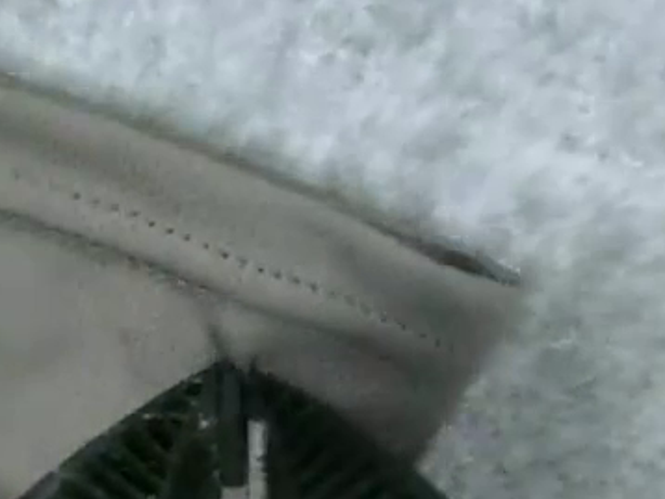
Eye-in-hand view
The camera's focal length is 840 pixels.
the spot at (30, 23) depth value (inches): 4.0
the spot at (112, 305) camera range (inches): 4.4
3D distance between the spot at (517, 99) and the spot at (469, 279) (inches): 0.9
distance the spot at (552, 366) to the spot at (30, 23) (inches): 3.3
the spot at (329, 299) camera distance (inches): 4.3
